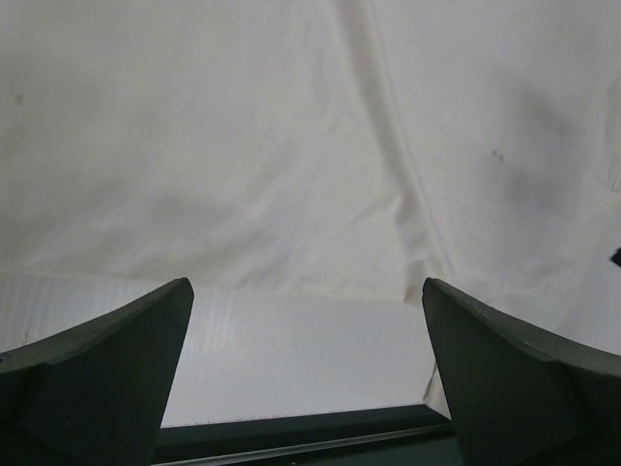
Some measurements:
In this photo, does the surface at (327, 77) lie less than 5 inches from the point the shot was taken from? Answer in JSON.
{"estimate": false}

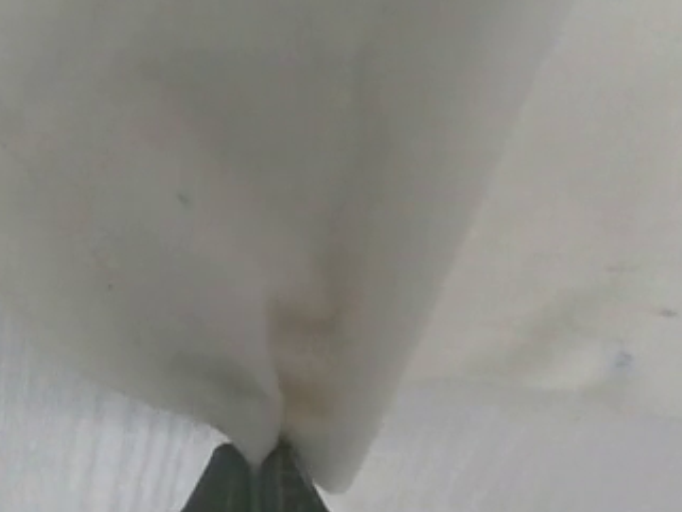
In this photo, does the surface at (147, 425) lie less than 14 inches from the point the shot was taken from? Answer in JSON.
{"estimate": true}

